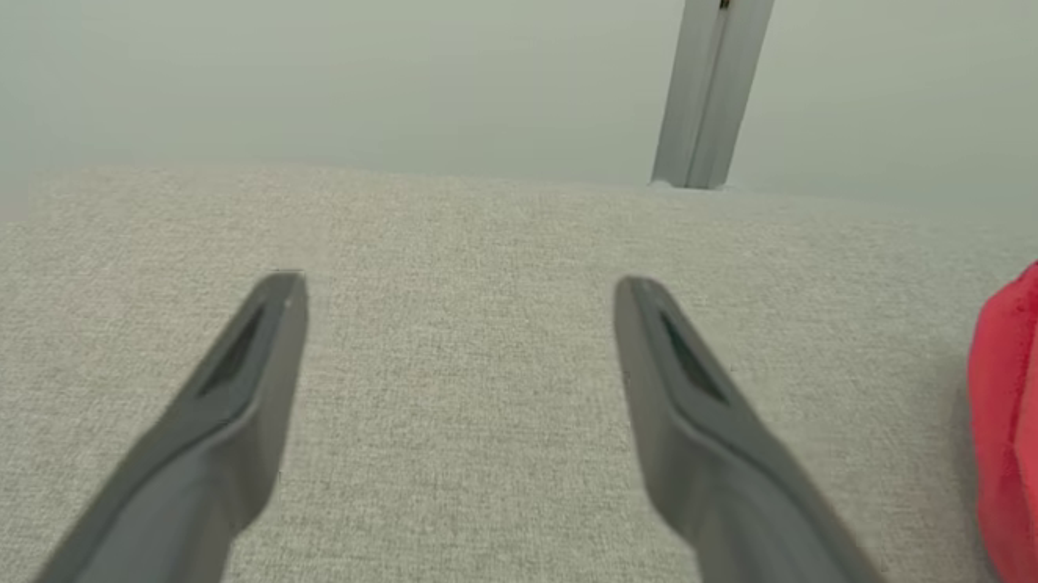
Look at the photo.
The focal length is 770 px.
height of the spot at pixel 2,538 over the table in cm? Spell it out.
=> Zero centimetres
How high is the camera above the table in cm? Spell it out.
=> Twenty centimetres
